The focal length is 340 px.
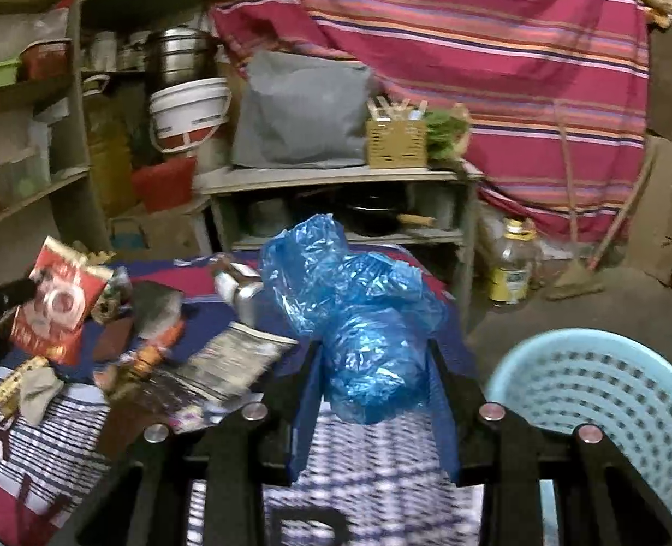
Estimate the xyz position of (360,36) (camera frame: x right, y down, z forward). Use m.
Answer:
(0.063, -0.834, 0.975)

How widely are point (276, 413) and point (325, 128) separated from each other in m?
0.895

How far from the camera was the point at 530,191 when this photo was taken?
46.32 inches

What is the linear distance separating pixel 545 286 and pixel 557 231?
0.822 ft

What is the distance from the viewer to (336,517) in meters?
0.195

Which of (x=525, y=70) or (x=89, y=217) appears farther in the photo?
(x=525, y=70)

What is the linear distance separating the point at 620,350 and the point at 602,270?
1.368 meters

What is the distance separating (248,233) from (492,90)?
1022mm

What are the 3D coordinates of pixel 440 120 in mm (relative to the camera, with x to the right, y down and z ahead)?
(312, -465, 916)

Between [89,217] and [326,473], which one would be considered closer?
[326,473]

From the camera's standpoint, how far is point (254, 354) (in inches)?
13.46

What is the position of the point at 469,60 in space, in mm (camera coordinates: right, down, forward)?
(464, -767, 966)

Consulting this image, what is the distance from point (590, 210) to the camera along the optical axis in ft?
3.777

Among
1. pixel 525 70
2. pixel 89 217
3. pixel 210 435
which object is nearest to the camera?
pixel 210 435

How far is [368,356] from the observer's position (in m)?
0.111

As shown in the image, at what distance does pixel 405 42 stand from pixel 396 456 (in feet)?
3.959

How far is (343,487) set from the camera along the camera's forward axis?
21.5cm

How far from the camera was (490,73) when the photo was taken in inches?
38.62

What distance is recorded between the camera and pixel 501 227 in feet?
3.848

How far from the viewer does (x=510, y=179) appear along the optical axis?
117.7cm

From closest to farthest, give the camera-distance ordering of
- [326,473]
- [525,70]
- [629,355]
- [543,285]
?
[326,473] → [629,355] → [525,70] → [543,285]

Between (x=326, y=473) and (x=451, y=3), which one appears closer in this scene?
(x=326, y=473)

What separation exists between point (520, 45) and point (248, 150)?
42.37 inches
